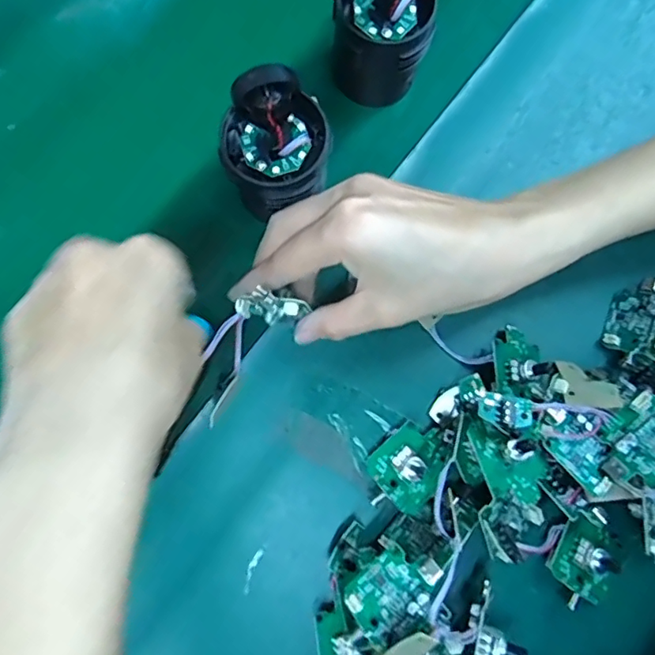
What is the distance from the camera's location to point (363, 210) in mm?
218

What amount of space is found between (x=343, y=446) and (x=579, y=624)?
0.478ft

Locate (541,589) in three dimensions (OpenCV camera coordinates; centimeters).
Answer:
(11.1, 13.3, 29.4)

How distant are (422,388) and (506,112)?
0.18 metres

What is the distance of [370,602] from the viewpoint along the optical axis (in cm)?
25.4

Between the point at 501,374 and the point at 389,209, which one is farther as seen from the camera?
the point at 501,374

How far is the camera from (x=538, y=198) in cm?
23.5

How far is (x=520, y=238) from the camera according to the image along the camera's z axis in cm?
22.2

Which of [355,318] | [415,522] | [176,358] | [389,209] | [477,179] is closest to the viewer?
[176,358]

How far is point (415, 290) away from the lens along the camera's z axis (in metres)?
0.23

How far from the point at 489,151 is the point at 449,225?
0.13m

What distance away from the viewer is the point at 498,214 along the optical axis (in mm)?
227

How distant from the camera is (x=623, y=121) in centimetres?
33.4

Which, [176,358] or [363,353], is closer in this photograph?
[176,358]

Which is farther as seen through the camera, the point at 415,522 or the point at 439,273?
the point at 415,522

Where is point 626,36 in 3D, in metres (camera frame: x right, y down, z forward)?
(0.202, -0.198, 0.346)

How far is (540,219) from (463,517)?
156 mm

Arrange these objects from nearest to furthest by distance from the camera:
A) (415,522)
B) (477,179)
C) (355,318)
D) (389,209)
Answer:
(389,209) < (355,318) < (415,522) < (477,179)

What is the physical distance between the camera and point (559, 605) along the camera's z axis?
11.40 inches

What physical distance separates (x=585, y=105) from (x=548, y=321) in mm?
145

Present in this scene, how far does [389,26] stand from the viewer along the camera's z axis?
0.931ft

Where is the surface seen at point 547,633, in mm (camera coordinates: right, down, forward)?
(110, 150, 287)

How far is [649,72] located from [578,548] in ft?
0.97
